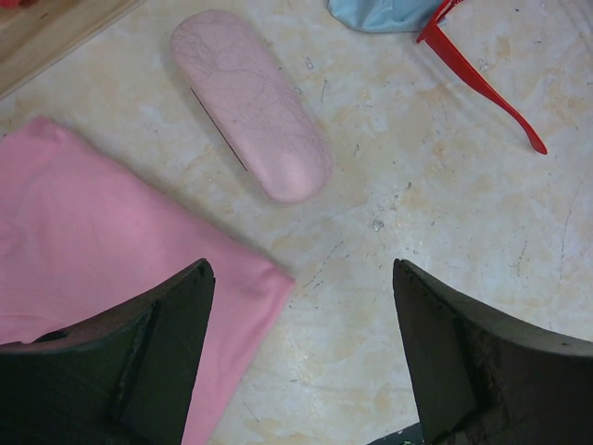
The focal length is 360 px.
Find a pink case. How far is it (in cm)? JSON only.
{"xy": [244, 92], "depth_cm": 25.7}
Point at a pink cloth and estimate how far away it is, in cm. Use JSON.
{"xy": [91, 238], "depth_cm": 25.2}
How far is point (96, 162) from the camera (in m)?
0.256
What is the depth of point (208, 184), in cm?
28.8
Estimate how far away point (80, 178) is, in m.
0.251
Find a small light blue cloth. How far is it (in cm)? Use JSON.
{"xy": [369, 16], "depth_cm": 29.5}
